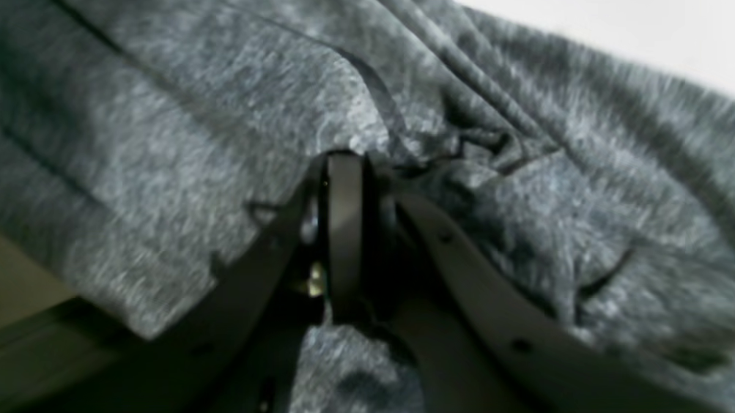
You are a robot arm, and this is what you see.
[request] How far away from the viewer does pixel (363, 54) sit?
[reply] It's roughly 13.6 centimetres from the lens.
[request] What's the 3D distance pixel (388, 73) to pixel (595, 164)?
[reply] They're about 7.7 centimetres apart.
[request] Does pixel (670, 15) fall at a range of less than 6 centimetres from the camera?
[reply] No
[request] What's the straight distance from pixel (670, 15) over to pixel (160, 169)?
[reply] They're about 18.9 centimetres apart.
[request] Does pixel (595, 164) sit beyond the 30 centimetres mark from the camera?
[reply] No
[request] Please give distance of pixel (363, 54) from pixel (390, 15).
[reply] Around 1.6 centimetres.
